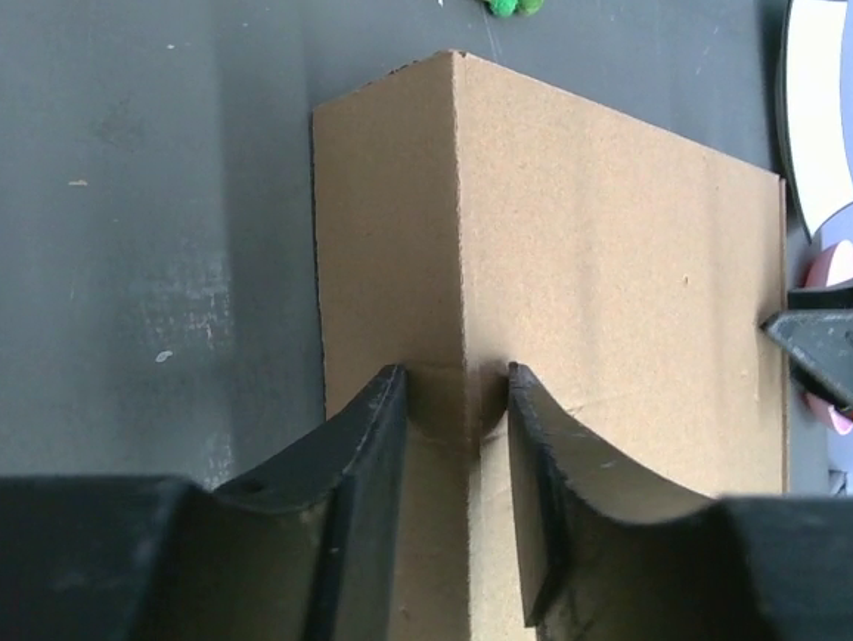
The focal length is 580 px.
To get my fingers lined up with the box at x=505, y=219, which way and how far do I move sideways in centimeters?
1.2 cm right

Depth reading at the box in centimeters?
14.2 cm

